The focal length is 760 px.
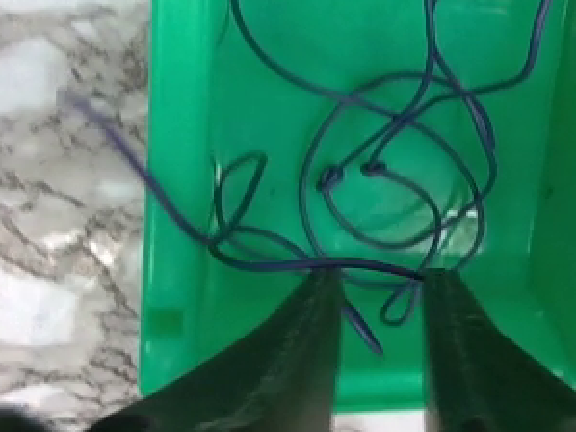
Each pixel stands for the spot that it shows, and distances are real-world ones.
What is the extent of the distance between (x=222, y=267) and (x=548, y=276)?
9.7 cm

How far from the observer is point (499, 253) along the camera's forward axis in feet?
0.758

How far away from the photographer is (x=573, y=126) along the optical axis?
203 millimetres

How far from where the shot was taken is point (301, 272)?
8.96 inches

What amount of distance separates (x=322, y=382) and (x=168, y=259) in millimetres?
38

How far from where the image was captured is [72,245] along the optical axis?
0.224m

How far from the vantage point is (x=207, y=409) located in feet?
0.268

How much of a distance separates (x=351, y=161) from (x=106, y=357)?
0.093 m

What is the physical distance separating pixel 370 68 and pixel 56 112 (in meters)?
0.084

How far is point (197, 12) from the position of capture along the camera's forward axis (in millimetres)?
127

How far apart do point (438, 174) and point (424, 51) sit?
1.45 inches

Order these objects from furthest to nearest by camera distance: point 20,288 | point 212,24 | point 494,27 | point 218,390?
point 20,288, point 494,27, point 212,24, point 218,390

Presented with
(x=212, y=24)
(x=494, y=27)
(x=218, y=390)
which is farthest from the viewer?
(x=494, y=27)

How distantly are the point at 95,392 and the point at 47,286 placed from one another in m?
0.037

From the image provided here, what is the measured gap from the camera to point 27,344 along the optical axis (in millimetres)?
234

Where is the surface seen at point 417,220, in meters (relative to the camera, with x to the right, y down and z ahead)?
(0.039, 0.001, 0.225)

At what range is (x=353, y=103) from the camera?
0.208m

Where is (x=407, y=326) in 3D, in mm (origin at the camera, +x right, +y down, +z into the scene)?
(34, 31, 214)

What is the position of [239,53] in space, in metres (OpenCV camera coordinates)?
(-0.012, -0.043, 0.204)

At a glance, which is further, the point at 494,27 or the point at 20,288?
the point at 20,288

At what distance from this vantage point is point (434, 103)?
0.211 m

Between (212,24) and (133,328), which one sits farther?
(133,328)
